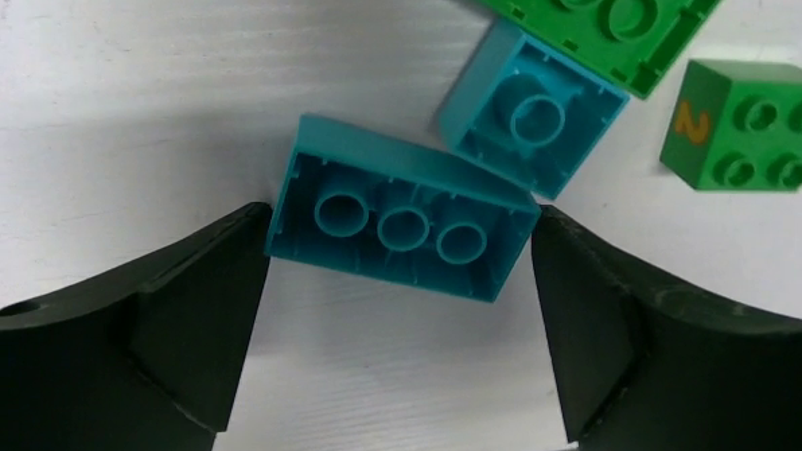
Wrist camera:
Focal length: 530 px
If you rotated the image a half turn, which side of the long teal brick at <401, 228> would the smaller teal brick at <533, 127> be on, left or right? left
From which side of the photo should a sideways-moving cover start so that the long teal brick at <401, 228> stays visible longer than the smaller teal brick at <533, 127>, right or left? right
